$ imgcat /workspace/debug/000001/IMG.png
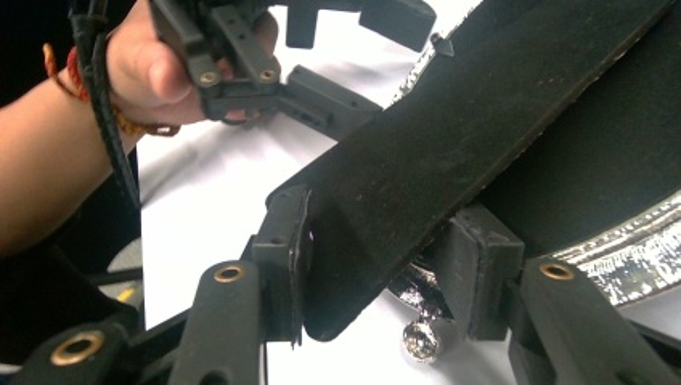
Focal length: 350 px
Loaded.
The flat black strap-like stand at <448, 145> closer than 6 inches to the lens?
Yes.
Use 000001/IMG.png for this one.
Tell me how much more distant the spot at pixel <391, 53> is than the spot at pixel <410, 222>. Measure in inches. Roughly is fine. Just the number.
6
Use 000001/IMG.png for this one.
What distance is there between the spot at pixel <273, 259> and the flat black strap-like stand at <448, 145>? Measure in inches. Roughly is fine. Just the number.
2
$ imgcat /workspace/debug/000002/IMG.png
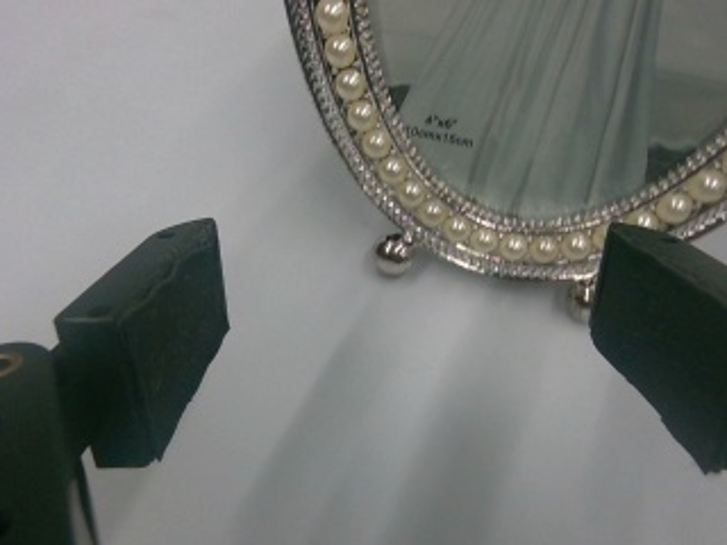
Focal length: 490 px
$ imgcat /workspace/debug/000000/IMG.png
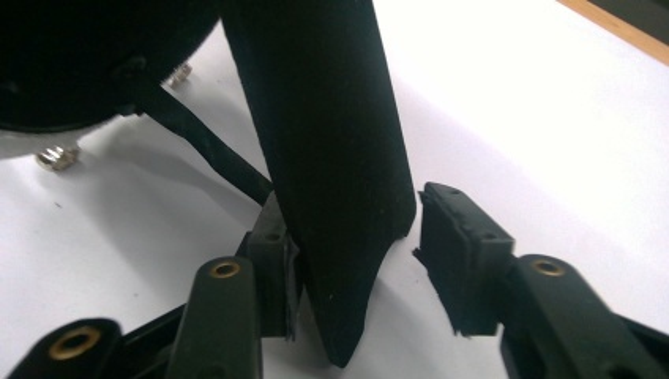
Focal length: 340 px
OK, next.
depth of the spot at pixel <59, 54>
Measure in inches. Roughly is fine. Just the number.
3
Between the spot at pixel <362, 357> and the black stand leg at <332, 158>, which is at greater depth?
spot at pixel <362, 357>
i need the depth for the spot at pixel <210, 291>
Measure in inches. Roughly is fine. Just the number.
2
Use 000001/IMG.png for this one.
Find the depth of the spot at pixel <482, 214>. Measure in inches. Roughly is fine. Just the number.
3
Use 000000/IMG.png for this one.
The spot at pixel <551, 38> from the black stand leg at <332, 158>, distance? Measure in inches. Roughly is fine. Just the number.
10
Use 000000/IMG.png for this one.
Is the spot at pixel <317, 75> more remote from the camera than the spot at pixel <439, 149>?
No.
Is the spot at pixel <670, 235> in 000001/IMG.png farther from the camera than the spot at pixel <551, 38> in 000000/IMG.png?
No.
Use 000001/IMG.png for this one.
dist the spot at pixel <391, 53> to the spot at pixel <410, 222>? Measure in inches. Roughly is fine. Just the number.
7
